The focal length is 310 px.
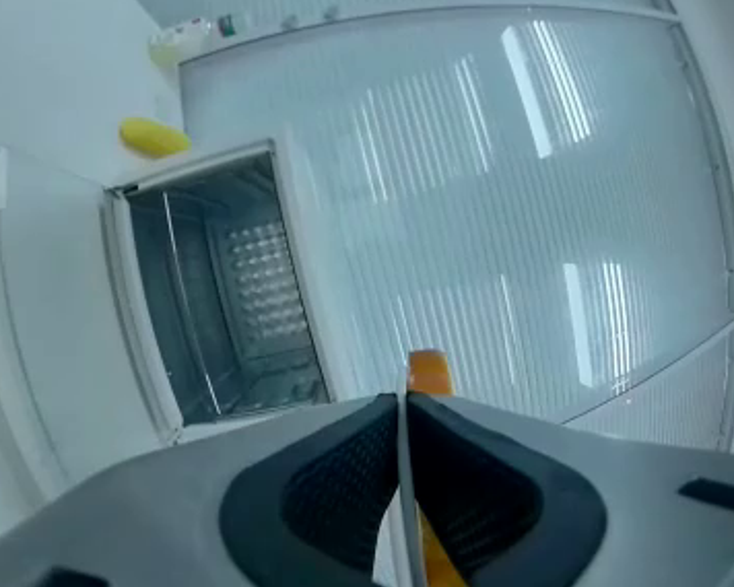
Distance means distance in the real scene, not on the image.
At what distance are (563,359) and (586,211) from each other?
14.32 inches

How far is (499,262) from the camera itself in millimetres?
634

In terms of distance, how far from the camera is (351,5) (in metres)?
0.521

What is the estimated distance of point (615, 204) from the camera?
619mm

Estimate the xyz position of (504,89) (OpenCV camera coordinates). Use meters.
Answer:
(0.310, -0.457, 0.568)

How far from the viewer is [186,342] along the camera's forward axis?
0.448 m

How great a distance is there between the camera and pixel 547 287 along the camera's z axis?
2.119 feet

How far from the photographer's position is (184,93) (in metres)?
0.551

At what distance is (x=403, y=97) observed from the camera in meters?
0.569

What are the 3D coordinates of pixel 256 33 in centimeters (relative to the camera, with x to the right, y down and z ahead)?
(-25.7, -56.0, 52.5)

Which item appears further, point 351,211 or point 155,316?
point 351,211

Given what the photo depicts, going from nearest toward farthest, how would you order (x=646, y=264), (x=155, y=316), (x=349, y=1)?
(x=155, y=316)
(x=349, y=1)
(x=646, y=264)

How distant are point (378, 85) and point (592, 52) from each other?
0.612 meters

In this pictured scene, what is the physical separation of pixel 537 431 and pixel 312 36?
776mm

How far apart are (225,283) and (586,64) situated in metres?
1.019

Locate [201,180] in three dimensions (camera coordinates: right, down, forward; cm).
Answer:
(-22.5, -14.5, 37.3)

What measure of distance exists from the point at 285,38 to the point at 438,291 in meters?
0.656

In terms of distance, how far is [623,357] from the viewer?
0.684 meters

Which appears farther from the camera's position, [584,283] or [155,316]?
[584,283]

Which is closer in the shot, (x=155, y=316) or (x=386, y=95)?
(x=155, y=316)

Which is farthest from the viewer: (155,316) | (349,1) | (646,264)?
(646,264)

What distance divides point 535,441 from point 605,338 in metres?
0.824

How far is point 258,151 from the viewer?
33.2 cm
